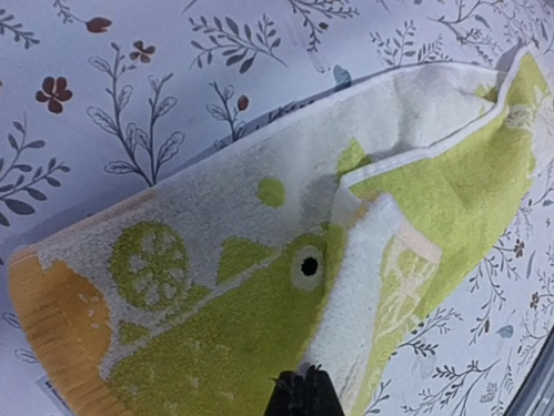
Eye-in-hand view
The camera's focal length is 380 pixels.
<question>Give the depth of the surface at (340, 190) relative to the camera.</question>
<answer>roughly 0.196 meters</answer>
<question>Assess if the towel located at (230, 312) is at a larger distance from the camera than the surface at (390, 211). Return a boolean.</question>
<answer>false</answer>
<question>Has the surface at (141, 415) got more than 0.086 meters of space between it and the camera? Return a boolean.</question>
<answer>true</answer>
<question>does the surface at (533, 271) sit further than 0.2 meters away from the lens
Return a boolean.</question>
<answer>true</answer>
<question>Tell me how far into the scene the surface at (43, 140) sits, measured from the camera.</question>
<answer>roughly 0.141 meters</answer>
<question>depth of the surface at (13, 89)</question>
<answer>roughly 0.135 meters</answer>
<question>Check: the surface at (203, 295) nearer than 0.4 meters to camera? Return a boolean.</question>
<answer>true</answer>
